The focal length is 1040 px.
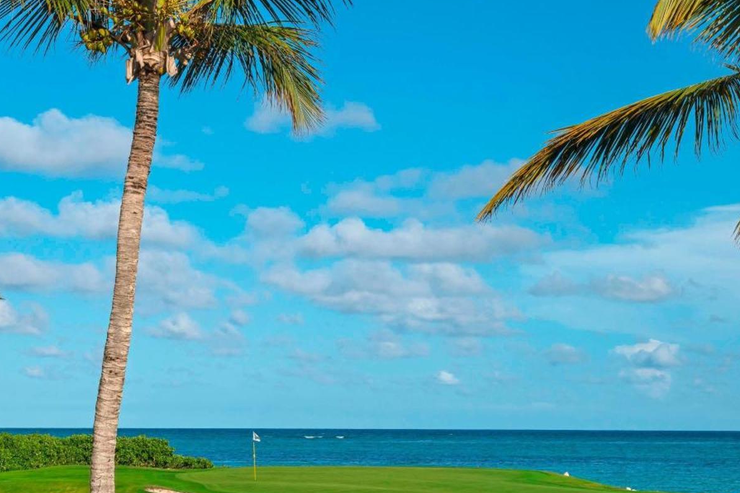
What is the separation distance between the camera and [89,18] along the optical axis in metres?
11.9

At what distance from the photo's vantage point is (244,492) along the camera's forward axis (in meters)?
35.4

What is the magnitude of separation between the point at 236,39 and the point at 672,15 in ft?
16.5

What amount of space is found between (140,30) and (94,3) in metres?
0.69

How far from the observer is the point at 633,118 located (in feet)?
39.3

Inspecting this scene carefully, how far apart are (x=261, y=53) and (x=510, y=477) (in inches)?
1369

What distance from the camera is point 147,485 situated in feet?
99.5

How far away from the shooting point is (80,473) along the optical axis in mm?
32694

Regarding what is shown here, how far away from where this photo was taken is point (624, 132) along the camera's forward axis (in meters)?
12.1

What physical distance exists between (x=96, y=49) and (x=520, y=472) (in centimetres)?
3873

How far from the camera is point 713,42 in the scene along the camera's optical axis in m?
12.2

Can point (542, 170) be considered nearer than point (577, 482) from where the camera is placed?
Yes

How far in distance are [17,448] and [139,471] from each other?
13.0 metres

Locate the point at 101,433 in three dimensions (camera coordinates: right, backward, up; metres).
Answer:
(-2.81, -10.79, -1.95)

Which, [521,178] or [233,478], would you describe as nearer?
[521,178]

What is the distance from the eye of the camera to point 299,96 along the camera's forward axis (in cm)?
1337

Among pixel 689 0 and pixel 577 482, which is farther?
pixel 577 482

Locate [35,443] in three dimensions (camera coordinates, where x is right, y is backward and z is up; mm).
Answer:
(-14811, -45421, -8727)

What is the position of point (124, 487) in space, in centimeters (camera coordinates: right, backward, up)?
(-680, -2868, -668)

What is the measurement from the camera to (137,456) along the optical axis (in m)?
46.6

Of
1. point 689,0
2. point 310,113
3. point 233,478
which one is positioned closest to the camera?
point 689,0

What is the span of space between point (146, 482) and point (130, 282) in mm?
21283

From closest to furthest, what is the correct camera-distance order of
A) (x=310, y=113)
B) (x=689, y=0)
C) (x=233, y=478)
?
(x=689, y=0) < (x=310, y=113) < (x=233, y=478)
